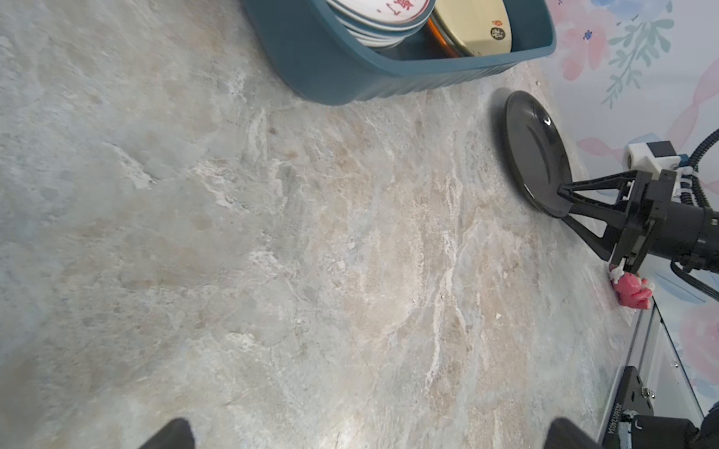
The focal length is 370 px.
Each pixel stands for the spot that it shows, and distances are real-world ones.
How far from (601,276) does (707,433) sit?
0.652 feet

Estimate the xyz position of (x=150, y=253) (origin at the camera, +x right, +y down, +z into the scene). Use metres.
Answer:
(-0.096, 0.013, 0.173)

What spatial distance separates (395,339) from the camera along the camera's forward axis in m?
0.25

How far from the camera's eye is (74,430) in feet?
0.47

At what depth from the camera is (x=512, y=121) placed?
1.339 ft

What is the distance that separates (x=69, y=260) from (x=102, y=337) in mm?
32

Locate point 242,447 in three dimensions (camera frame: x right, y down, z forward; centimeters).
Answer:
(-5.5, 9.9, 17.5)

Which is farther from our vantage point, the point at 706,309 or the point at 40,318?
the point at 706,309

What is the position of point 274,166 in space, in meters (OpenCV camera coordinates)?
(-0.051, -0.032, 0.223)

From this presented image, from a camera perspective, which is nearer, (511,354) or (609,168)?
(511,354)

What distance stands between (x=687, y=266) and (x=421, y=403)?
0.31m

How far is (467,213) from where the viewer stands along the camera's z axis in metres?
0.33

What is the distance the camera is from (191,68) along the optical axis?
207 mm

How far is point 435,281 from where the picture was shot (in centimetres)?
28.3

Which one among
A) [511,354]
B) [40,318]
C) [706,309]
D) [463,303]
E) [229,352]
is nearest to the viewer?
[40,318]

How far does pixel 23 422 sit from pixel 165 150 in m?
0.12

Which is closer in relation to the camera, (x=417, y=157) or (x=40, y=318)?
(x=40, y=318)

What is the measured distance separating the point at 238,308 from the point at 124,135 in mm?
94

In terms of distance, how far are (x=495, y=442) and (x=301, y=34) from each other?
0.30 meters

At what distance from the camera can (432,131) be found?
331mm

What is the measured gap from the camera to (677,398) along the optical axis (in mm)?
559

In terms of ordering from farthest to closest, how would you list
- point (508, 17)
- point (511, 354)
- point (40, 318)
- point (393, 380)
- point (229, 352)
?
point (508, 17), point (511, 354), point (393, 380), point (229, 352), point (40, 318)

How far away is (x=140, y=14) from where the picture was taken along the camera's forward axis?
0.20 meters
